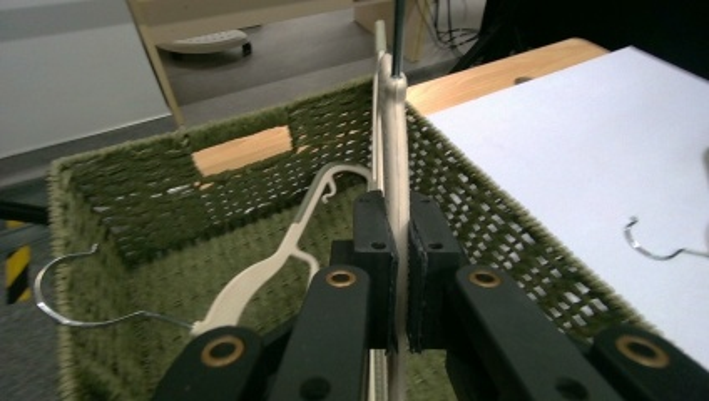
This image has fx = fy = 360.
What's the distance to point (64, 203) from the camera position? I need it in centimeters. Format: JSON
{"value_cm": 22.4}
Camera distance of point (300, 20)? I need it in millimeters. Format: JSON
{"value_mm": 2093}
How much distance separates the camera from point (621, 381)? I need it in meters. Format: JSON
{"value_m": 0.052}
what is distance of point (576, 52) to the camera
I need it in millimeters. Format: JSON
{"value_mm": 690}
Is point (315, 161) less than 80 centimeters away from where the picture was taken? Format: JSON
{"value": true}
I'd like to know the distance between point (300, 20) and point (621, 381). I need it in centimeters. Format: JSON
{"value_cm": 233.1}
